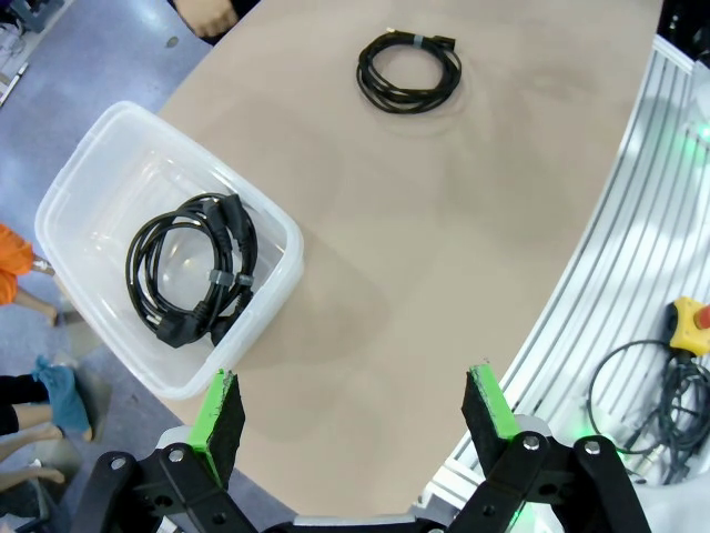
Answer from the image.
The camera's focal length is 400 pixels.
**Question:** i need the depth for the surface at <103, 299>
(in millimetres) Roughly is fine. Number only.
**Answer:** 399

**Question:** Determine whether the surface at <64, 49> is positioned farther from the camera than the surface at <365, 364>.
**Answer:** yes

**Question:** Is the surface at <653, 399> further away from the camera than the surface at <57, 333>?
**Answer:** no

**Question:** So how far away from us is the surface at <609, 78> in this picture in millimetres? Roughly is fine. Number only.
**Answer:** 459

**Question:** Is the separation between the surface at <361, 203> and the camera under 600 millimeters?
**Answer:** yes

